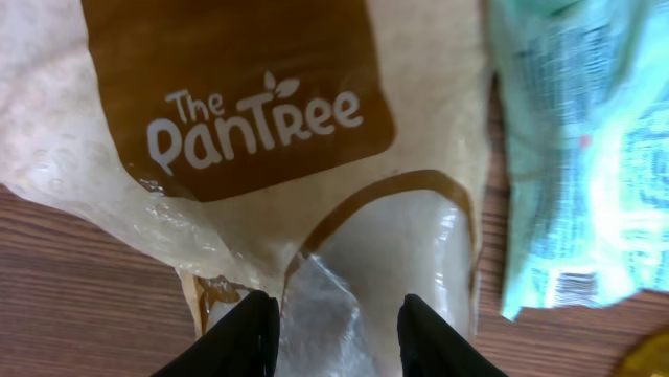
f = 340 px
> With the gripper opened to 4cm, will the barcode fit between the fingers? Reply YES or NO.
YES
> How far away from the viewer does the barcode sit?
About 14.1cm
